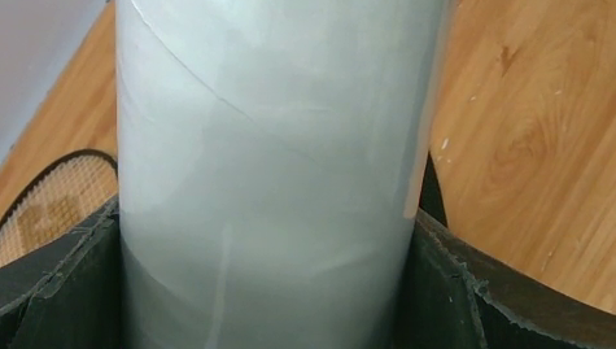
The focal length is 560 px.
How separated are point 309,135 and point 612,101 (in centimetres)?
32.9

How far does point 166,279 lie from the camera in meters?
0.103

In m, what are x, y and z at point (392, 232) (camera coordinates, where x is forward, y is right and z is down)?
(0.105, 0.015, 0.011)

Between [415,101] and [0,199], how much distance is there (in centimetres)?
66.9

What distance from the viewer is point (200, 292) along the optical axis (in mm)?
101

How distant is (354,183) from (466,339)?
0.096ft

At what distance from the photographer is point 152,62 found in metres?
0.089

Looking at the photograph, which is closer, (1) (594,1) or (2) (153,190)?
(2) (153,190)

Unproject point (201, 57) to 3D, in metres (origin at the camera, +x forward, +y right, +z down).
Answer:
(0.085, -0.017, -0.018)

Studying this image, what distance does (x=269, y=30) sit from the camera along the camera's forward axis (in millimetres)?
82

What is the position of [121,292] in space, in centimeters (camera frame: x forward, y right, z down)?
(11.7, -3.9, 2.5)

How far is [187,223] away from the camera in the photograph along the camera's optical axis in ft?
0.318

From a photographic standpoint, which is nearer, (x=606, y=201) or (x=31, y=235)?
(x=606, y=201)

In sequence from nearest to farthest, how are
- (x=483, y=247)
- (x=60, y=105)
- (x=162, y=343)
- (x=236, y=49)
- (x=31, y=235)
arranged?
(x=236, y=49) < (x=162, y=343) < (x=483, y=247) < (x=31, y=235) < (x=60, y=105)

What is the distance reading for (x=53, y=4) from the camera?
661 millimetres

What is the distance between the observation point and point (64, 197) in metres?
0.572

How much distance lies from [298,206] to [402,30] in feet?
0.107

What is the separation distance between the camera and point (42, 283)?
0.277 ft

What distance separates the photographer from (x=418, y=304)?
0.374 feet

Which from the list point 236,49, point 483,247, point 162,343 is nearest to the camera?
point 236,49

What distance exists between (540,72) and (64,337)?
0.368 m

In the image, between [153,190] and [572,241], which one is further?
[572,241]
